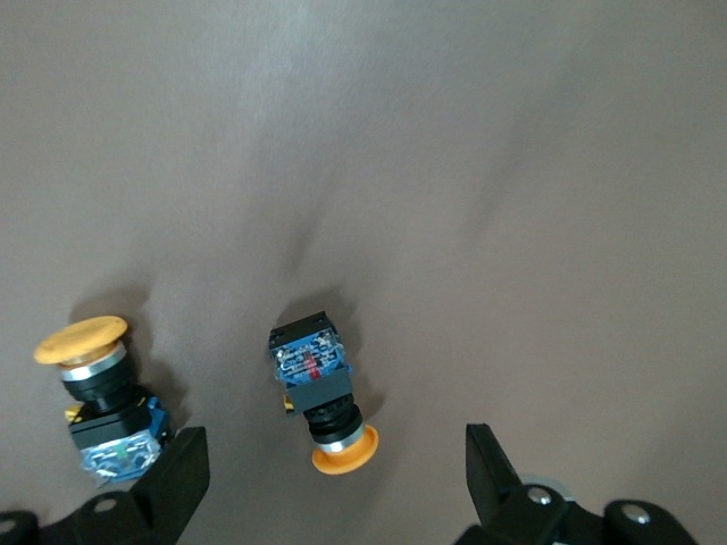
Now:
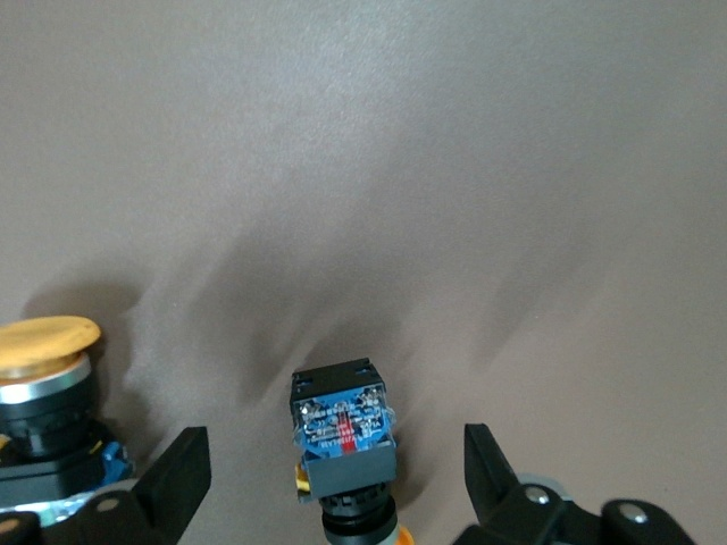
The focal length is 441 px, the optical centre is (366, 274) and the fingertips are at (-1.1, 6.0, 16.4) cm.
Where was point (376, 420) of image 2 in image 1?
[331, 354]
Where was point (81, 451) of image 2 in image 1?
[132, 405]
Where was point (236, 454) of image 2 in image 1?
[241, 393]
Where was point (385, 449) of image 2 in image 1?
[342, 373]
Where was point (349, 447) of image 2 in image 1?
[315, 375]
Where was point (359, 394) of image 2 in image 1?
[316, 338]
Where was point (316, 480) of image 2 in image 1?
[296, 401]
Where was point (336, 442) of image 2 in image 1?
[305, 373]
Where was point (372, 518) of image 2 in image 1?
[341, 420]
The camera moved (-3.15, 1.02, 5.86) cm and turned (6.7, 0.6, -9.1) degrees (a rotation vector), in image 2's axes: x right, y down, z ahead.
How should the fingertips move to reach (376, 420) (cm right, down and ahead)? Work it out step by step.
Match in image 1: (331, 354)
Lens distortion: small
Corrected for the turn = (331, 354) rotated by (-6.7, -0.6, 9.1) degrees = (309, 401)
Shift in x = 309 − 376 = -67 px
Pixels from centre = 309 − 366 = -57 px
Depth = (focal length × move right − pixels from centre × move ahead) / shift = (441 × (-3.15) − (-57) × 5.86) / (-67) = (-1389.15 − (-334.02)) / (-67) = -1055.13 / (-67) = 15.7 cm
Right of the camera = (x − centre x) × depth / focal length = (376 − 366) × 15.7 / 441 = 0.4 cm
Down from the camera = (y − centre y) × depth / focal length = (420 − 274) × 15.7 / 441 = 5.2 cm
From the fingertips = (right, down, depth) − fingertips = (0.4, 5.2, 15.7) − (-1.1, 6.0, 16.4) = (1.5, -0.8, -0.7) cm
Between the fingers? yes
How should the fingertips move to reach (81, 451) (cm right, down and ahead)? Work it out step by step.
Match in image 1: (132, 405)
Lens distortion: small
Corrected for the turn = (132, 405) rotated by (-6.7, -0.6, 9.1) degrees = (94, 423)
Shift in y = 423 − 451 = -28 px
Pixels from centre = 423 − 274 = 149 px
Depth = (focal length × move down − pixels from centre × move ahead) / shift = (441 × 1.02 − 149 × 5.86) / (-28) = (449.82 − 873.14) / (-28) = -423.32 / (-28) = 15.1 cm
Right of the camera = (x − centre x) × depth / focal length = (81 − 366) × 15.1 / 441 = -9.8 cm
Down from the camera = (y − centre y) × depth / focal length = (451 − 274) × 15.1 / 441 = 6.1 cm
From the fingertips = (right, down, depth) − fingertips = (-9.8, 6.1, 15.1) − (-1.1, 6.0, 16.4) = (-8.7, 0.1, -1.3) cm
Between the fingers? no
